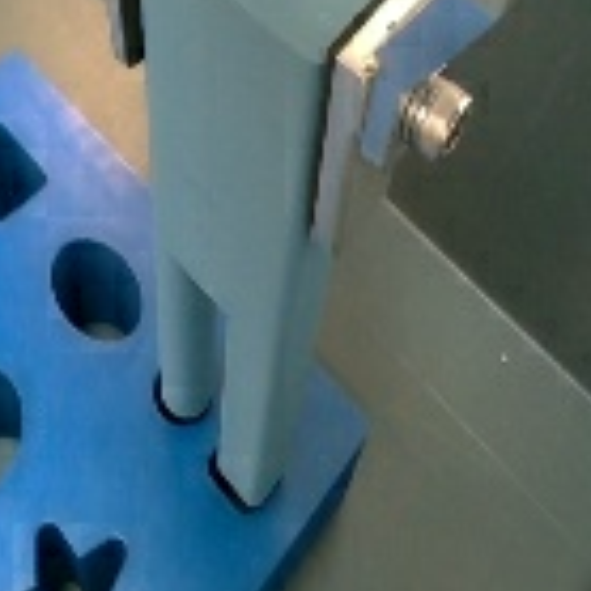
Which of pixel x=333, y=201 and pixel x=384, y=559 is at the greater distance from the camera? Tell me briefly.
Probably pixel x=384, y=559.

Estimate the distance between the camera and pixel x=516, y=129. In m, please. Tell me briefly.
About 0.314 meters.

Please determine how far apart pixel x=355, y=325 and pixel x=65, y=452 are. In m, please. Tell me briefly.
Roughly 0.154 meters in a straight line.

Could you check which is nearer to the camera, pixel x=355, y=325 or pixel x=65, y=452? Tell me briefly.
Pixel x=65, y=452, it seems.

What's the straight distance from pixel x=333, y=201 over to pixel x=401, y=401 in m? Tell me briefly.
Looks like 0.208 meters.

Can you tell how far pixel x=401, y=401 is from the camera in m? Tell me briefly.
0.321 meters from the camera.

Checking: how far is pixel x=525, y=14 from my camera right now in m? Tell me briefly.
About 0.294 meters from the camera.

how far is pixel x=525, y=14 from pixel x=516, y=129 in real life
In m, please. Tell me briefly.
Best guess: 0.039 meters.

